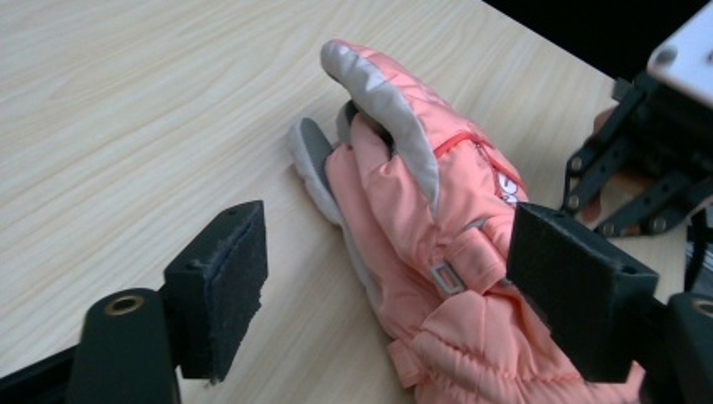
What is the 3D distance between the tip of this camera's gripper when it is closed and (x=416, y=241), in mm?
71

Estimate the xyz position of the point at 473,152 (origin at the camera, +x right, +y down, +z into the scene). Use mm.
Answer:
(61, -26, 191)

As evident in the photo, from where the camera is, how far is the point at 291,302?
0.198 metres

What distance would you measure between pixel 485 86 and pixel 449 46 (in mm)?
60

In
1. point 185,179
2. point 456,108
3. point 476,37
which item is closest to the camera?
point 185,179

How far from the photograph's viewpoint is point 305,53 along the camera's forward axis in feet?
1.009

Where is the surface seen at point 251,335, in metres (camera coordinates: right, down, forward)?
(-0.053, 0.067, 0.184)

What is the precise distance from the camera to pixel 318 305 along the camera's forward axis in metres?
0.200

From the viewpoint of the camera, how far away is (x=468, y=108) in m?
0.325

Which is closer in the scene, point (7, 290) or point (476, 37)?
point (7, 290)

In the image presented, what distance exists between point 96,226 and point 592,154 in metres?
0.287

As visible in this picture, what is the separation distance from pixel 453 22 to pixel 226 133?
0.288 m

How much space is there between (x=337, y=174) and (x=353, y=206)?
2.4 centimetres

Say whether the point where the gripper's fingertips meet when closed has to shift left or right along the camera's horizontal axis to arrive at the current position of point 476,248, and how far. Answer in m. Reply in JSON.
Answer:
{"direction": "right", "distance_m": 0.044}

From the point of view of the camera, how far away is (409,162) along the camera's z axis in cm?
19.1

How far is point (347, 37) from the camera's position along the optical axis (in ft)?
1.095

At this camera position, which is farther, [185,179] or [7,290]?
[185,179]

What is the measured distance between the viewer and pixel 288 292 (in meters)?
0.200

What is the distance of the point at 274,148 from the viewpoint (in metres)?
0.248

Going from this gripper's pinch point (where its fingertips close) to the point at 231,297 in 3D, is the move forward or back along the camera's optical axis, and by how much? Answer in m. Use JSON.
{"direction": "back", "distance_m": 0.038}

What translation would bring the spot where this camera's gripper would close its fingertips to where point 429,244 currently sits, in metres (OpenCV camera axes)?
(0.026, 0.013, 0.065)

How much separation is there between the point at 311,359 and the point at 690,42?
0.789ft

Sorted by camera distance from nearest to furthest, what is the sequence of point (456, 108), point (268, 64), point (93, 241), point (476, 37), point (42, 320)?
1. point (42, 320)
2. point (93, 241)
3. point (268, 64)
4. point (456, 108)
5. point (476, 37)

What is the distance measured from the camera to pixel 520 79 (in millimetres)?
372

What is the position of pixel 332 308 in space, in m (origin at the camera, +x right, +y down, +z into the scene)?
(-0.014, 0.059, 0.201)

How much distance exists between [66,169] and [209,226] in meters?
0.179
